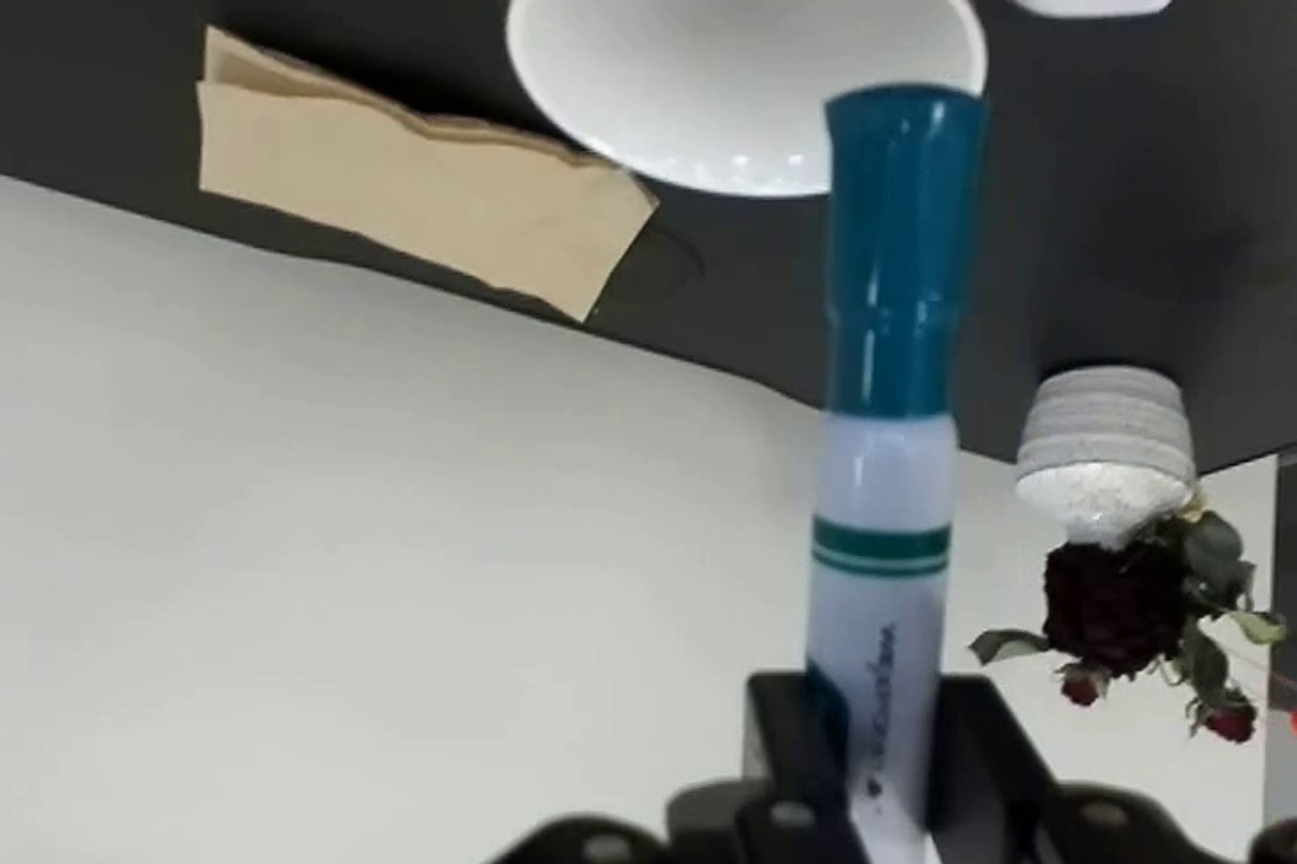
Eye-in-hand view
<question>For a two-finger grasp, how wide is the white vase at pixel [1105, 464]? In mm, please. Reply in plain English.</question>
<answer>The white vase at pixel [1105, 464]: about 74 mm.</answer>
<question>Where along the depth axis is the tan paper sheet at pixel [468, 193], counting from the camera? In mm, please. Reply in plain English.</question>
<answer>It's roughly 497 mm from the lens.</answer>
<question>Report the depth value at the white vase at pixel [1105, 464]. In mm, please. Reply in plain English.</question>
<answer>That's 569 mm.</answer>
